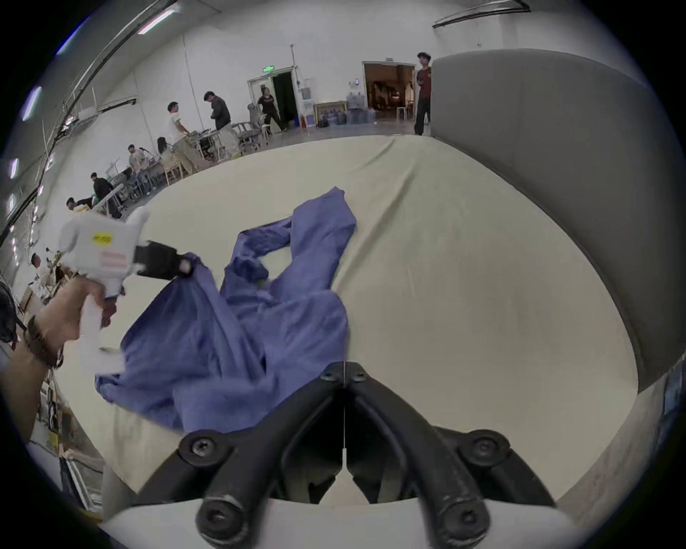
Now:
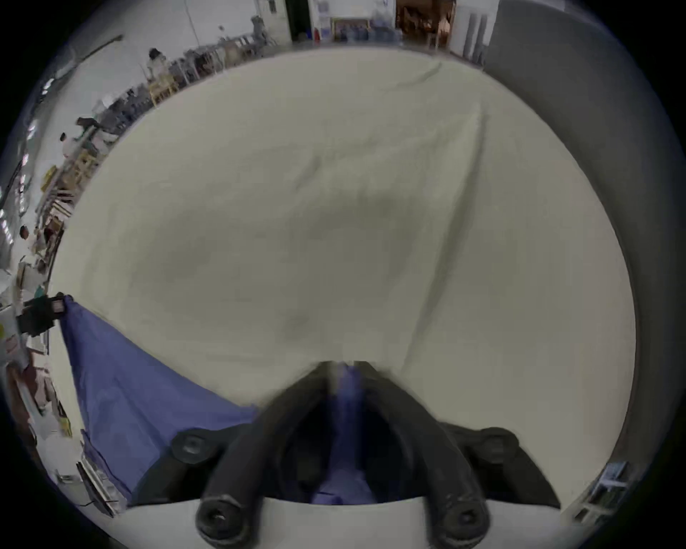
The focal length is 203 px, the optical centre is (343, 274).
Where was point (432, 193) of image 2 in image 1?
[370, 220]
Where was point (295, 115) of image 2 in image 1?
[298, 194]
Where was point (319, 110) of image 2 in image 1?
[312, 191]
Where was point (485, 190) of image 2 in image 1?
[403, 213]
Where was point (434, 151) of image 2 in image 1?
[374, 202]
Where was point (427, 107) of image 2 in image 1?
[374, 179]
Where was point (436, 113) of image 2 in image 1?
[380, 181]
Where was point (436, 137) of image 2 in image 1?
[376, 195]
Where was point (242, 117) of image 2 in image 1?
[265, 195]
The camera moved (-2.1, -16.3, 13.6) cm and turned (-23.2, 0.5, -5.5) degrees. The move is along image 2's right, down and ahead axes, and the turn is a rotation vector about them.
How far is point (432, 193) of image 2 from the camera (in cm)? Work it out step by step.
Same point in image 1: (370, 220)
Lens distortion: too large to triangulate
Depth by eye ≈ 17.6 cm
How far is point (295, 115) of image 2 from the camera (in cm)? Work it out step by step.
Same point in image 1: (298, 194)
Lens distortion: too large to triangulate
Depth by eye ≈ 24.0 cm
